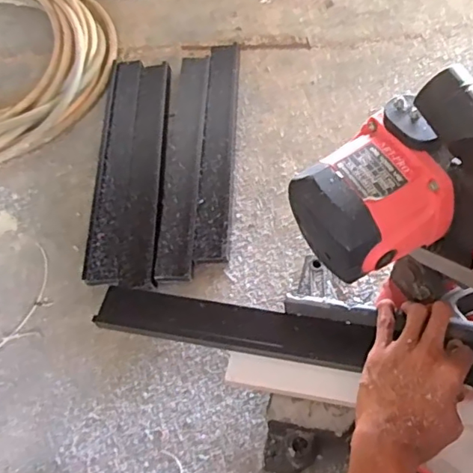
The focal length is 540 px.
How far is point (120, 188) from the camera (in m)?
0.777
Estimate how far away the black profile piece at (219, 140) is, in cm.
80.0
